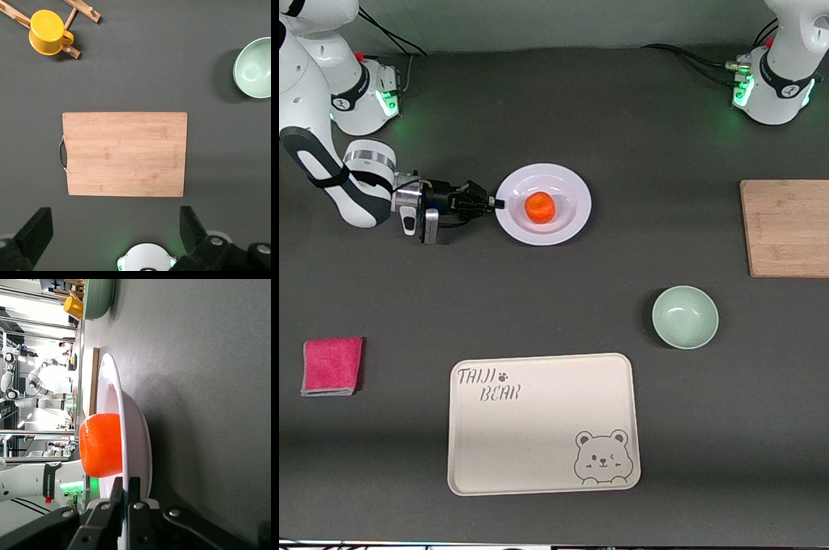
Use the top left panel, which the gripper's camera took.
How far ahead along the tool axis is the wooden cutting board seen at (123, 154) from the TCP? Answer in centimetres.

43.8

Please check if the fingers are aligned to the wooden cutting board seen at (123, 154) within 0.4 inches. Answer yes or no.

No

